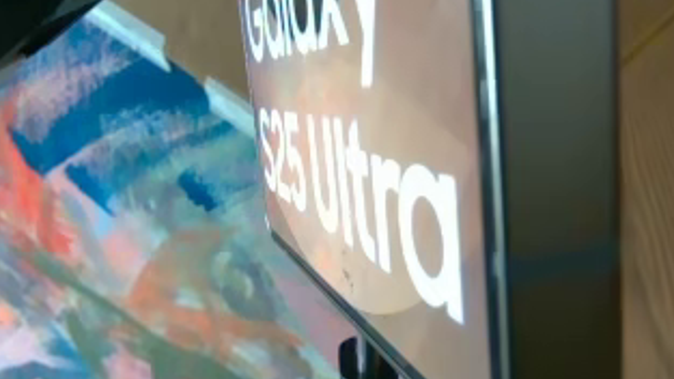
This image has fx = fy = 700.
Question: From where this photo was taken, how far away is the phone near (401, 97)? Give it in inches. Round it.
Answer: 2in

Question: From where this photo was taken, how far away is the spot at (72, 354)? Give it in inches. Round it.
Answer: 47in

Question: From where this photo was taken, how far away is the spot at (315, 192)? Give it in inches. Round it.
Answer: 3in

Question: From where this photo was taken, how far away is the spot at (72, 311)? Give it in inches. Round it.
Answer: 45in

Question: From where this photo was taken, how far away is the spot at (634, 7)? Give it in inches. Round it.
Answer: 27in

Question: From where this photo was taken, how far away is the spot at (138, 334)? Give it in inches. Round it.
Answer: 45in

